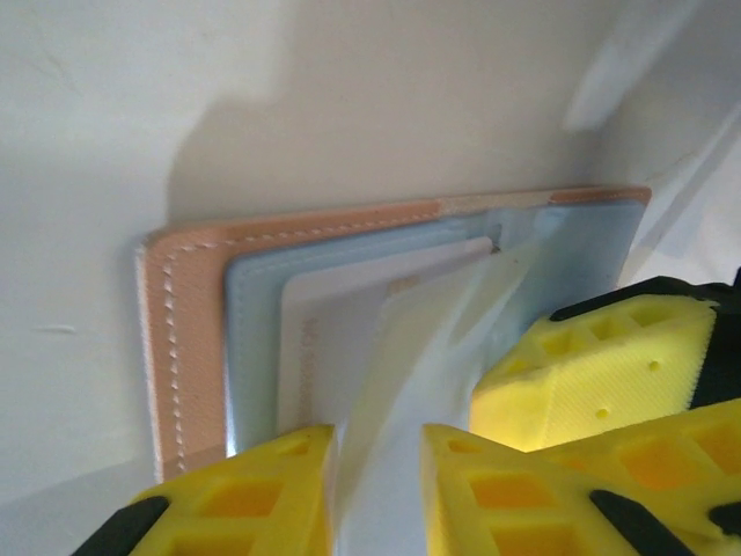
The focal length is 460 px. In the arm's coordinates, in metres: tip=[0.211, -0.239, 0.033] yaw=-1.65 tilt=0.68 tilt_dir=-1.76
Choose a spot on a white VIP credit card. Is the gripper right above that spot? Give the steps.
White VIP credit card: pixel (330, 309)
Spot straight below the gripper: (341, 409)
Gap right in the image: about 0.000 m
Gap up in the image: about 0.027 m
Image right, in the arm's axes = (cos(yaw), sin(yaw)) = (cos(-1.65), sin(-1.65)) = (-0.079, -0.997)
Image up, in the arm's axes = (-sin(yaw), cos(yaw)) = (0.997, -0.079)
Move = gap right * image right + gap up * image up = 0.000 * (-0.079, -0.997) + 0.027 * (0.997, -0.079) = (0.027, -0.002) m
Target = tip + move = (0.211, -0.239) + (0.027, -0.002) = (0.238, -0.241) m
Length of the move = sqrt(0.027^2 + (-0.002)^2) = 0.027 m
Lined up (within 0.02 m)? 0.027 >= 0.02, so no
